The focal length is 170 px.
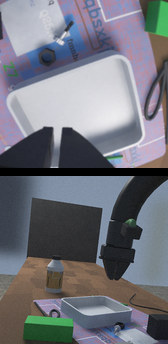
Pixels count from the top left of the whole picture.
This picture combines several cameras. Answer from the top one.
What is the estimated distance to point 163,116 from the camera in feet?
0.849

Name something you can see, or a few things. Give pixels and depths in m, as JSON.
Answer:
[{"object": "nut", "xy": [43, 60], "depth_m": 0.206}, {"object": "tray", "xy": [83, 103], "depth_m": 0.233}, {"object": "bolt", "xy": [63, 34], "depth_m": 0.192}]

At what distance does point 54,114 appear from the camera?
0.235 metres

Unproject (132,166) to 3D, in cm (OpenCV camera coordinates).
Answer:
(9.1, 15.3, 29.2)

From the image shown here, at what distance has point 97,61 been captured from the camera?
186 millimetres

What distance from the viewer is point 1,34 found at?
0.620 feet

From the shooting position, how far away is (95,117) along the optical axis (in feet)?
0.795

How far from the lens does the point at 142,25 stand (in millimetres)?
206

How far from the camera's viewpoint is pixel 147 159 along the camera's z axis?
0.290 metres

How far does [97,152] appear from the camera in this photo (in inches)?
3.64
